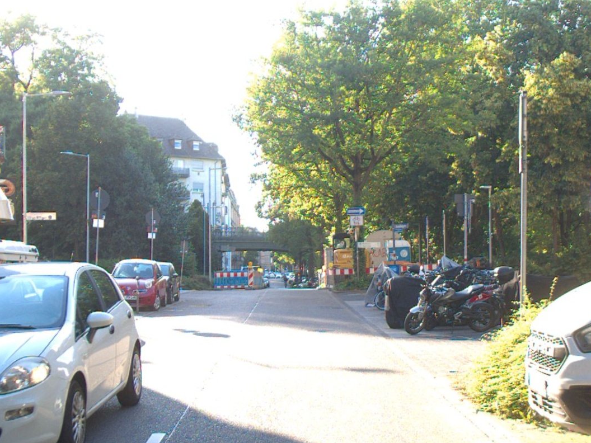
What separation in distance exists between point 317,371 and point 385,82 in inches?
968

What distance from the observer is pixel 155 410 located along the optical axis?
358 inches

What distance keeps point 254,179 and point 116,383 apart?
155 ft

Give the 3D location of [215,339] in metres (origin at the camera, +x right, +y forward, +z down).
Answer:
(-1.54, 17.30, 2.16)

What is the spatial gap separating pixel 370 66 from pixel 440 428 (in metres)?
28.1

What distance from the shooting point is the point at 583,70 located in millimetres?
48356

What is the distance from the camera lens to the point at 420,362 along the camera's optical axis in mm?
13495

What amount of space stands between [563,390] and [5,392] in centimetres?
405

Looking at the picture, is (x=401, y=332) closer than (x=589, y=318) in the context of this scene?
No

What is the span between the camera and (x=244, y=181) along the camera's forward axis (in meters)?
55.2

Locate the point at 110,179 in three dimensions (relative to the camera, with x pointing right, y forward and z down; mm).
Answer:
(-11579, 56927, -2498)

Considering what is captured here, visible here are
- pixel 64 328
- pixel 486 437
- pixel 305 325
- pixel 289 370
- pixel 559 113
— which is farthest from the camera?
pixel 559 113

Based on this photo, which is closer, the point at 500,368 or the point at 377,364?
the point at 500,368

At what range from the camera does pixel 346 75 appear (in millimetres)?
35880

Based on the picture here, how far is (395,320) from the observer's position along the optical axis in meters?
20.2

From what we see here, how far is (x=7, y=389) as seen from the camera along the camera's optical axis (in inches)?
257

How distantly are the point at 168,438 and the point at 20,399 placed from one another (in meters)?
1.56

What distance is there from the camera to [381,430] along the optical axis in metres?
8.08

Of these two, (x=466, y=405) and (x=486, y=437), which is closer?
(x=486, y=437)

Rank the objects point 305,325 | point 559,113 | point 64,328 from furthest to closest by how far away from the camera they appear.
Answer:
point 559,113
point 305,325
point 64,328

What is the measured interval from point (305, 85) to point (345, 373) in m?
26.8

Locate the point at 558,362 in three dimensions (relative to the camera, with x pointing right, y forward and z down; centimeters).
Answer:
(204, 692, 104)

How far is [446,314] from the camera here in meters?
18.4
